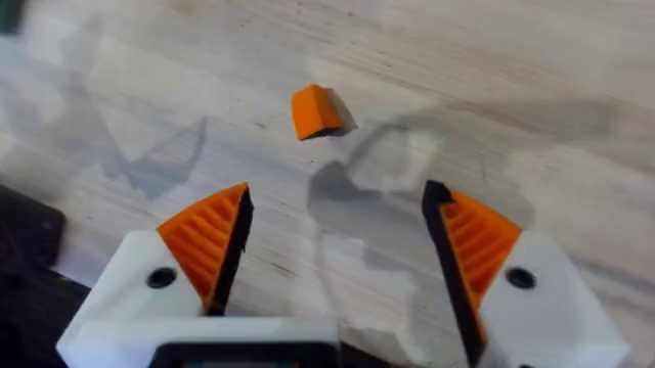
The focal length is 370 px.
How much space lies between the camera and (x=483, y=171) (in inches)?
12.50

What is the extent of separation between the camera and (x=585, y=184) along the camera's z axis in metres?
0.304

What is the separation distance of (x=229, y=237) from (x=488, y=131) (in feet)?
0.776

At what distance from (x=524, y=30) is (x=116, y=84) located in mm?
375

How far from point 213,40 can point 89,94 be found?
5.74 inches

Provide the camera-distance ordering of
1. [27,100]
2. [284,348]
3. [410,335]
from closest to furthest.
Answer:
[284,348] → [410,335] → [27,100]

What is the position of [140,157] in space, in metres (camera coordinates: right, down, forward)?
(-0.193, -0.021, 0.377)

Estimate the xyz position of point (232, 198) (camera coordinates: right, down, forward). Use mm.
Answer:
(-49, 10, 185)

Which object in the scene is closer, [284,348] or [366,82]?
[284,348]

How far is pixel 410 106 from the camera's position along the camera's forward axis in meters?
0.321

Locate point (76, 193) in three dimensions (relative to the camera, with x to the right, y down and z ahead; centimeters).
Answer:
(-27.2, 1.6, 39.7)

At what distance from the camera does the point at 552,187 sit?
309 mm

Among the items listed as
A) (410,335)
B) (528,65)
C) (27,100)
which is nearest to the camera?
(528,65)

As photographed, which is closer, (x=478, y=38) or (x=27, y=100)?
(x=478, y=38)

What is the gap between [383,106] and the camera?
0.325 metres

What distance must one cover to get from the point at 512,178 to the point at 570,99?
7.5 centimetres

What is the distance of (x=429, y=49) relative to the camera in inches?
12.26

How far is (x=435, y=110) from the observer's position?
318 mm

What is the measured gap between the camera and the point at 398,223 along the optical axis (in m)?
0.337

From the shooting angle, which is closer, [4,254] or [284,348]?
[284,348]

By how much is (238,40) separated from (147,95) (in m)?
0.108

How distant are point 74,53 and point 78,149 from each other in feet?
0.318

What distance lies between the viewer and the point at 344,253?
35.1 centimetres
